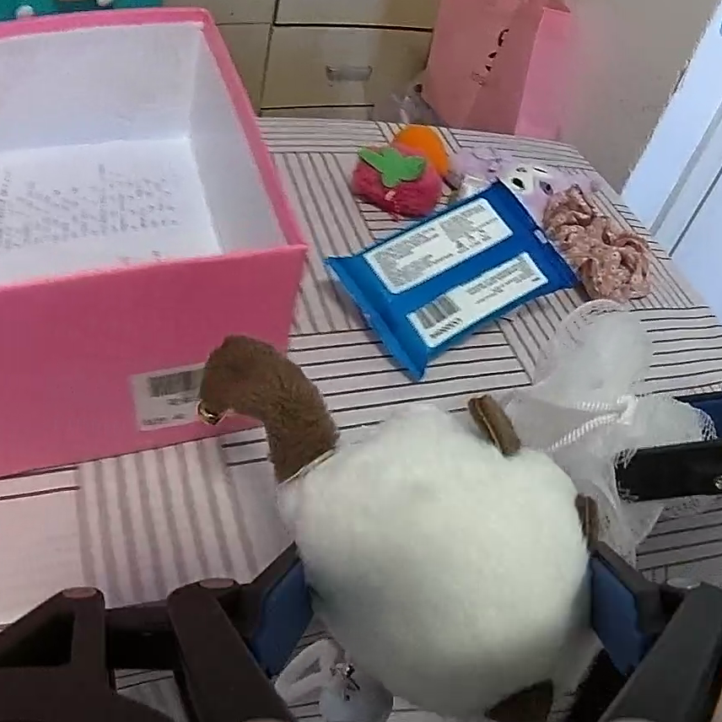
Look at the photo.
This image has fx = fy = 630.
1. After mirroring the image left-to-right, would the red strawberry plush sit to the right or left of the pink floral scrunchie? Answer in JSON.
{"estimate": "right"}
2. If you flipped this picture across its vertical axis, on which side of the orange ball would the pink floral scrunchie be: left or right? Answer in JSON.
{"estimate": "left"}
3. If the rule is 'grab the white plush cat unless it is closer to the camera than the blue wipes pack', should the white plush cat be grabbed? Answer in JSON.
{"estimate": "no"}
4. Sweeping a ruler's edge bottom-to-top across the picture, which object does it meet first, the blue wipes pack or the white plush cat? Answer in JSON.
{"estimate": "the white plush cat"}
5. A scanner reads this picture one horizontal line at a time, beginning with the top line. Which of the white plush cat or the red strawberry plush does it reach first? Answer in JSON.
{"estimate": "the red strawberry plush"}
